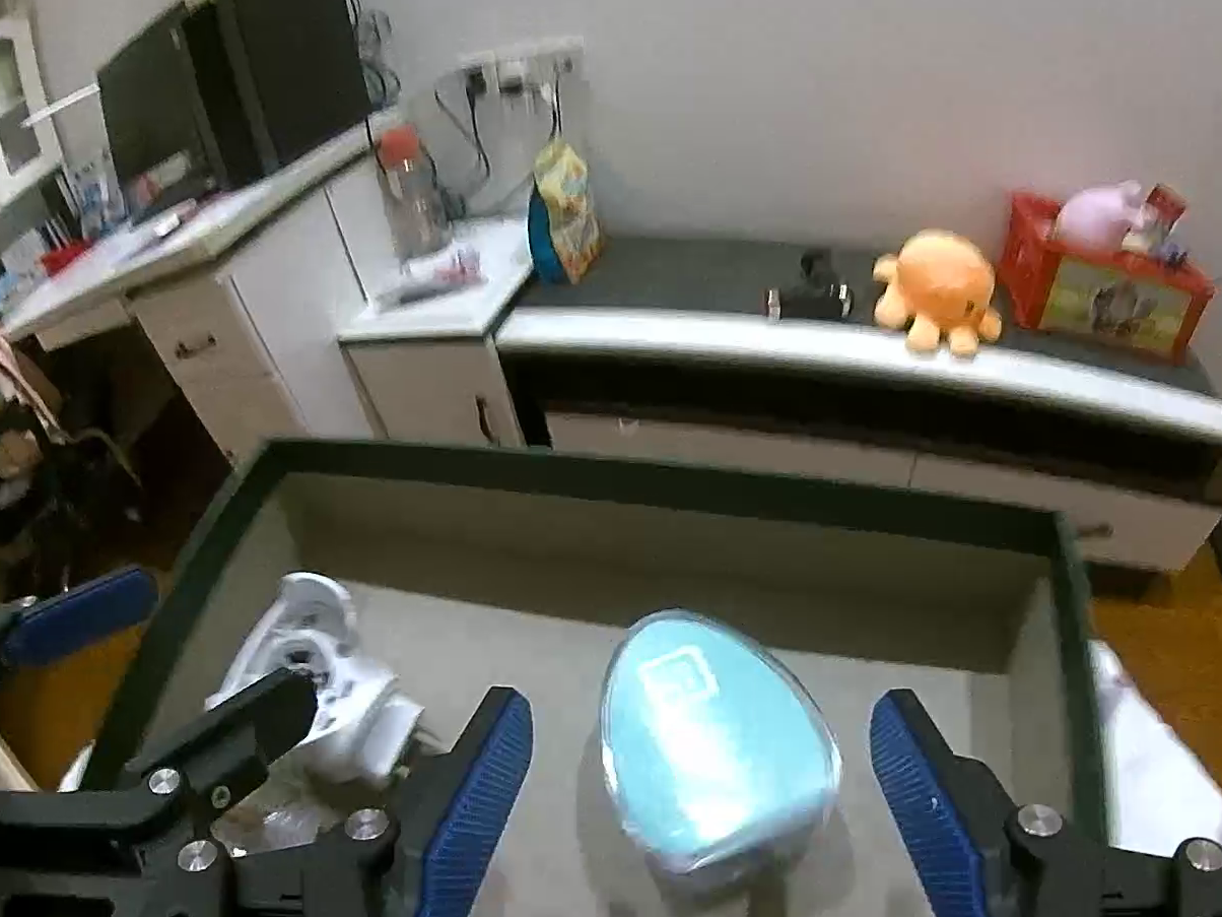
Q1. Looking at the teal egg-shaped case at (721, 750), how wide is it?
A1. About 2.2 inches

Q2. Kindly provide the distance between the dark-rimmed box at (1066, 547) and the teal egg-shaped case at (721, 750).
A2. About 4.2 inches

